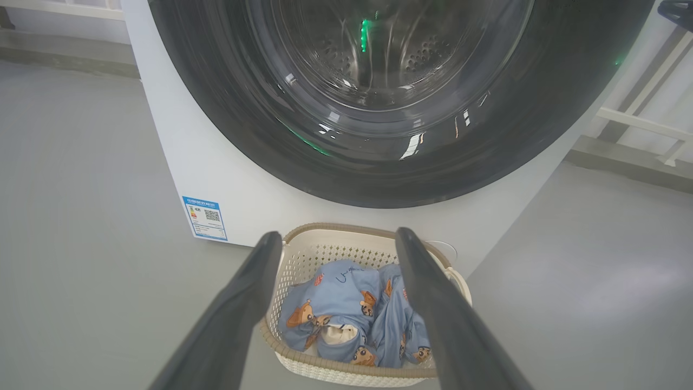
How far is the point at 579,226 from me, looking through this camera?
34 inches
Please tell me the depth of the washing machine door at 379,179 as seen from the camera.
15 inches
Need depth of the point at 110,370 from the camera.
15 inches
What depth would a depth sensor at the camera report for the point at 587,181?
44 inches
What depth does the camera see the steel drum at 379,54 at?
14 inches
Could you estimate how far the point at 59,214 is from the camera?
22 inches
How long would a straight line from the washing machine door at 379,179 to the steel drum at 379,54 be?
6 inches
